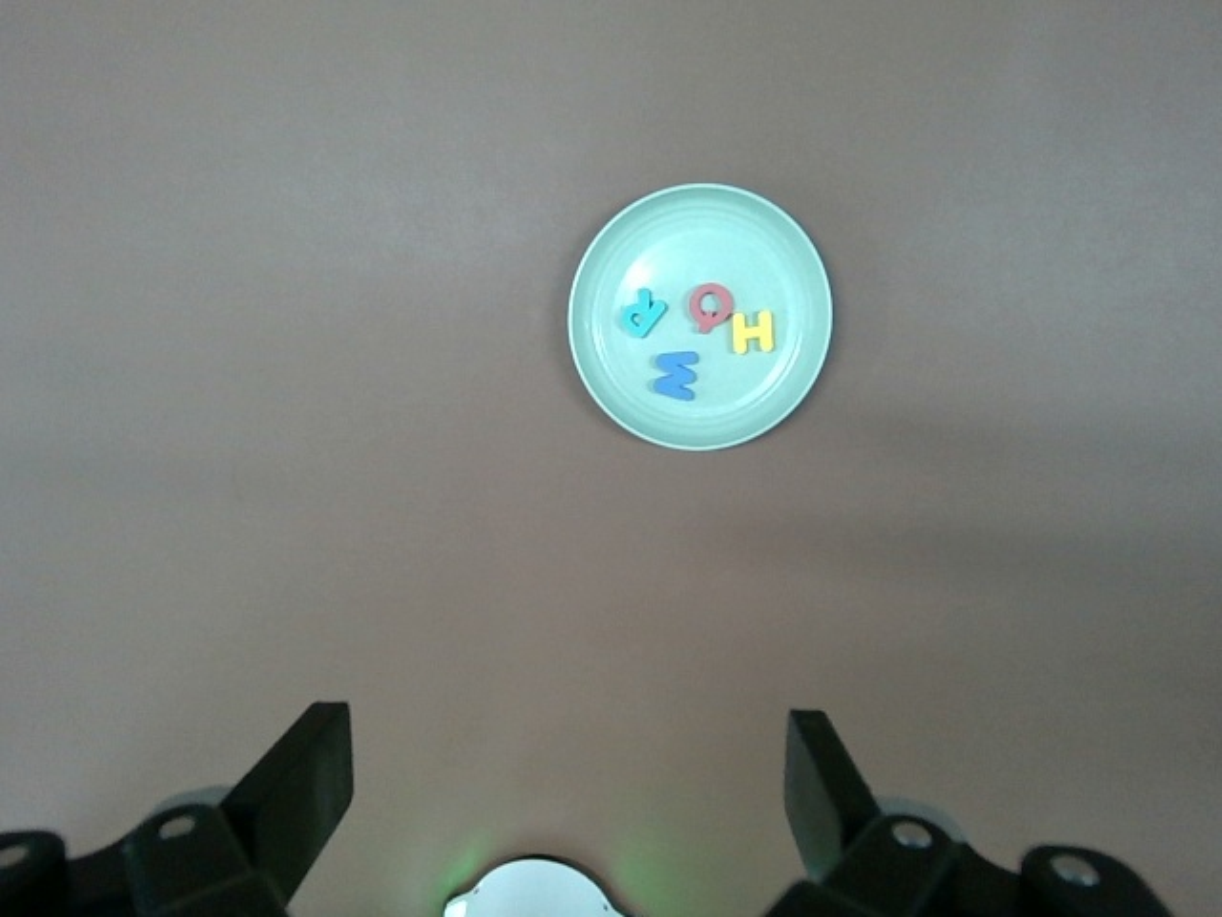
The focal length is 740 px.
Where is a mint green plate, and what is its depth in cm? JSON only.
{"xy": [684, 237], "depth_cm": 56.7}
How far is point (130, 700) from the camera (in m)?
0.707
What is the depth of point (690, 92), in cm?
55.1
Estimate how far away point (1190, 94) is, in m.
0.526
